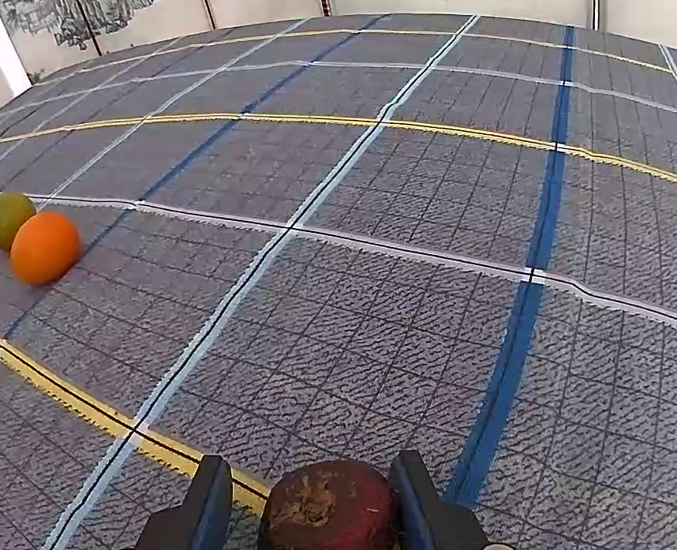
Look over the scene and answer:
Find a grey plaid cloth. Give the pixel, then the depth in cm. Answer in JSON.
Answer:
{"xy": [469, 280], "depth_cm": 17.5}

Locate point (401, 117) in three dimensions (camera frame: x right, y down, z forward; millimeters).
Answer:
(39, -97, 287)

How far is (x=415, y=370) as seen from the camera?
0.15m

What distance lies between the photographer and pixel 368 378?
15.0 centimetres

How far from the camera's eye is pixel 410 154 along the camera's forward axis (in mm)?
251

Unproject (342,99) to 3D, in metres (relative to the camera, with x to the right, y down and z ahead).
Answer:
(0.004, -0.122, 0.322)

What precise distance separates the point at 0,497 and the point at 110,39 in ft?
5.18

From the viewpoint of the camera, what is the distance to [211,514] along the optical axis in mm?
86

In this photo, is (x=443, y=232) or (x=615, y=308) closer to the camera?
(x=615, y=308)

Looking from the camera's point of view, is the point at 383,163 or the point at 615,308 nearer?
the point at 615,308

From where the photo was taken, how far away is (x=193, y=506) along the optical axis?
0.280ft

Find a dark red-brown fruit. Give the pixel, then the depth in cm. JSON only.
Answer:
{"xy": [327, 530], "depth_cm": 8.7}

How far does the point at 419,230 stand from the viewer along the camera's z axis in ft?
0.67

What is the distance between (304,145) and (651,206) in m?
0.19

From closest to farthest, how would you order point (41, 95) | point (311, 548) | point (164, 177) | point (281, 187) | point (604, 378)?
point (311, 548)
point (604, 378)
point (281, 187)
point (164, 177)
point (41, 95)

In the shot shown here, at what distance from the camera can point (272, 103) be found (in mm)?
337

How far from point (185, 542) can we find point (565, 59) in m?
0.42

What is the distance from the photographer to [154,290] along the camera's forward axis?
202 millimetres

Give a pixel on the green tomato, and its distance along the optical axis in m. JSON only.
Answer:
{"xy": [7, 218], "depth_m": 0.245}

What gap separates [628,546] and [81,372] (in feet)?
0.65
